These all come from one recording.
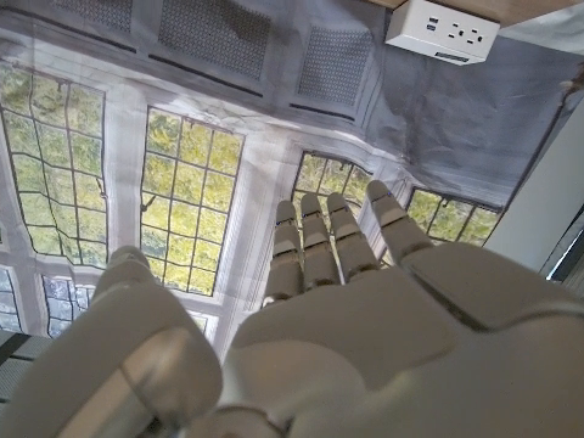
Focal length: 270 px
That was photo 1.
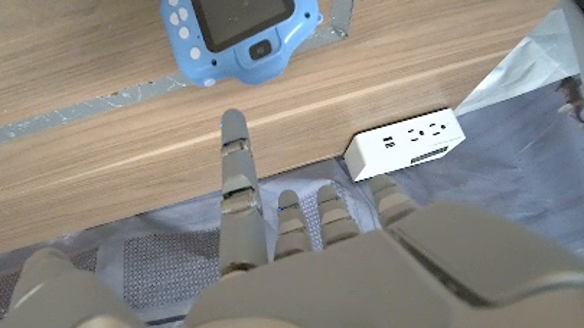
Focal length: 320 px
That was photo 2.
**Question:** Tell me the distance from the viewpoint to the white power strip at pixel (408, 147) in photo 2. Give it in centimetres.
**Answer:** Close to 46.7 centimetres.

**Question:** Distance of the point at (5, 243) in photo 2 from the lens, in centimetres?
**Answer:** Estimated at 40.9 centimetres.

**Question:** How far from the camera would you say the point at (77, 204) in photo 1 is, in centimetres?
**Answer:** The point at (77, 204) in photo 1 sits about 50.4 centimetres away.

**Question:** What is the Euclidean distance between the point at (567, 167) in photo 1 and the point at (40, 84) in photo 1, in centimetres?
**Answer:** Just about 189.9 centimetres.

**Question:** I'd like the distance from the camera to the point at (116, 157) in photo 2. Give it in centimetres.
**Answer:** Maybe 31.3 centimetres.

